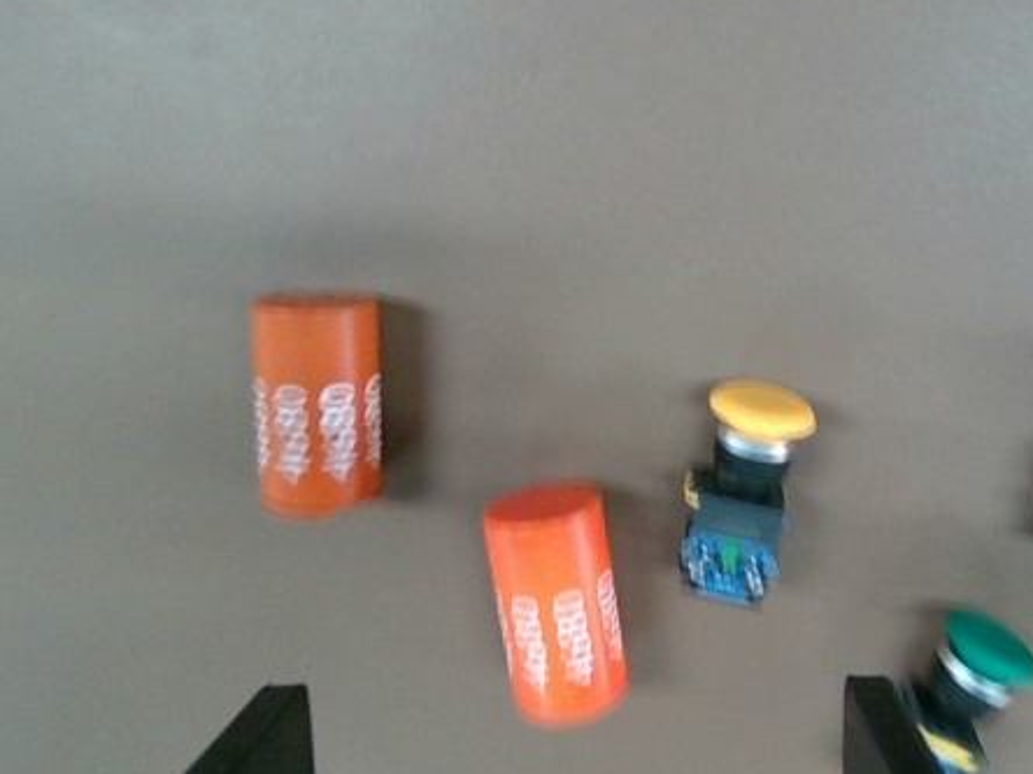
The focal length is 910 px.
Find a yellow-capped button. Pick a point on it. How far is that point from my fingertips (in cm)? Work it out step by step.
Where the fingertips would meet: at (583, 701), depth ~ 16.4 cm
Yellow-capped button: at (759, 410), depth ~ 32.6 cm
Ahead = object depth - fingertip depth = 32.6 - 16.4 = 16.2 cm
Right of the fingertips ~ 5.3 cm
Down from the fingertips ~ -4.5 cm
Distance = sqrt(ahead**2 + right**2 + down**2) = sqrt(16.2**2 + 5.3**2 + (-4.5)**2) = 17.6 cm
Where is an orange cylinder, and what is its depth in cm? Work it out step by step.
Pixel: (319, 433)
Edges: (254, 407), (379, 404)
Size in the image = sqrt((379 - 254)**2 + (407 - 404)**2) = 125 px
Physical size ~ 4.5 cm
Distance = focal length * physical size / size in the image = 910 * 4.5 / 125 = 32.8 cm
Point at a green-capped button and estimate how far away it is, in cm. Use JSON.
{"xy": [987, 647], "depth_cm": 33.6}
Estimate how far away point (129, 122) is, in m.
0.351
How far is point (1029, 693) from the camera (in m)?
0.367
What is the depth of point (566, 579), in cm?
33.4
